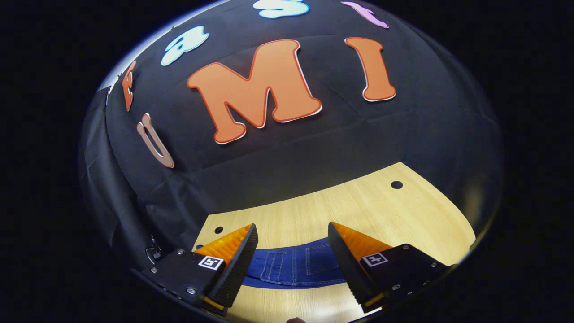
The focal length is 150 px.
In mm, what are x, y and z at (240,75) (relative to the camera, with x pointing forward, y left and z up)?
(309, 134, 284)

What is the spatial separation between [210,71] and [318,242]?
67.4 centimetres

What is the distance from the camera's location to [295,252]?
0.354 meters

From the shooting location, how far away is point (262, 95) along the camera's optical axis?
353 millimetres

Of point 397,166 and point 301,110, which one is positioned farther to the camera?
point 397,166

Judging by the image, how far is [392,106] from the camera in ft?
1.280

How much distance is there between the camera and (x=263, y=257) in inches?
14.03

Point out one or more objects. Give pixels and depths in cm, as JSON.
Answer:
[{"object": "jeans", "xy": [293, 267], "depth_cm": 30.0}, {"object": "black booth cloth", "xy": [287, 147], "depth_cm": 46.9}, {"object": "light wooden table", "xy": [368, 201], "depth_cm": 47.9}]

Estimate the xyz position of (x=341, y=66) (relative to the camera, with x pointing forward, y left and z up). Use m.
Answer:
(0.308, -0.162, 0.338)

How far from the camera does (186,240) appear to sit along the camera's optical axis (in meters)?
0.557

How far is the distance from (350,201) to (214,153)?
1.822 ft

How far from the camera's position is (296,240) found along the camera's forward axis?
17.09 inches

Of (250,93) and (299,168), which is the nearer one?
(250,93)

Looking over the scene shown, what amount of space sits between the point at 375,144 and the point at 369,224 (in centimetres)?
35.0

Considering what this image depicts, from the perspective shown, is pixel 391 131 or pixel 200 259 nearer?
pixel 200 259

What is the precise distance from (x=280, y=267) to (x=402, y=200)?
49.7cm

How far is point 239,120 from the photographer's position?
39.1 cm

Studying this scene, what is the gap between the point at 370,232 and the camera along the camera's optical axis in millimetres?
353
